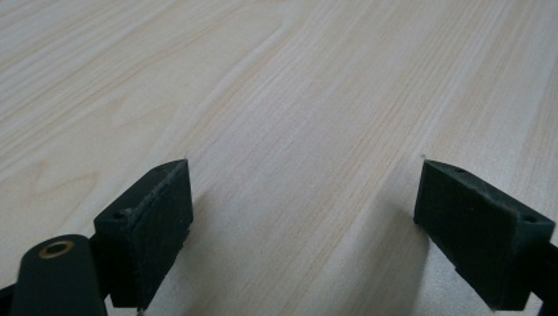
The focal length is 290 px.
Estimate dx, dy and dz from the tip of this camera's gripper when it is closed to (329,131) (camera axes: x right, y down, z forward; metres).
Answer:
(0.012, -0.019, 0.006)

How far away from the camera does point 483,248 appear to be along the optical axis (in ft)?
0.219

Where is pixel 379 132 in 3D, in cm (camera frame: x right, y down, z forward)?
(4.2, -1.1, 11.9)

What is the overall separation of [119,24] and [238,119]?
0.092 meters

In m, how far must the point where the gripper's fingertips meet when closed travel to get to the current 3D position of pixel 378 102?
0.049

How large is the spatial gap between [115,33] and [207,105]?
72 mm

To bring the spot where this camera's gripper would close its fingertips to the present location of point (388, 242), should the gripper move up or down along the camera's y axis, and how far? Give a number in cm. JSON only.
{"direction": "down", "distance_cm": 2.2}

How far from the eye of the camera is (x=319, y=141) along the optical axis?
11.7 centimetres

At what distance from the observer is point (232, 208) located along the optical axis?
10.4 cm

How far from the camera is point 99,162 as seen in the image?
0.113 m

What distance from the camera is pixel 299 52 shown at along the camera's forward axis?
141 millimetres

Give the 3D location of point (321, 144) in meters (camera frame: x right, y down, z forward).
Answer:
(0.017, -0.006, 0.117)

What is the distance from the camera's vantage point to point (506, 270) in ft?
0.203

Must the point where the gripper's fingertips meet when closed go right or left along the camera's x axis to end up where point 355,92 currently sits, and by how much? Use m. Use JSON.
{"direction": "right", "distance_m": 0.025}

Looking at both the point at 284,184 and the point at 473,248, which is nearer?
the point at 473,248

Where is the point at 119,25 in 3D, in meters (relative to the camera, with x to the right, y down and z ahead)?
(-0.085, -0.070, 0.150)

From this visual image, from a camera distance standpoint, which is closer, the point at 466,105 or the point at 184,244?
the point at 184,244

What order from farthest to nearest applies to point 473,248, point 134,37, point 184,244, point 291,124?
point 134,37
point 291,124
point 184,244
point 473,248

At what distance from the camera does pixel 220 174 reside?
110 mm

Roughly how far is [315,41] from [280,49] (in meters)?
0.018

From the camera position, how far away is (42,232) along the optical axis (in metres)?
0.100

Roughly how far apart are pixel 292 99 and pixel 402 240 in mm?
72

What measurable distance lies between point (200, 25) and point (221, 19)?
0.47 inches

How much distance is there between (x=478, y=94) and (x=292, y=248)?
11.0 cm

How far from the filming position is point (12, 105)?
0.126 meters

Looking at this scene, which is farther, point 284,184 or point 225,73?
point 225,73

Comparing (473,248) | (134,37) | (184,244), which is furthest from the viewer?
(134,37)
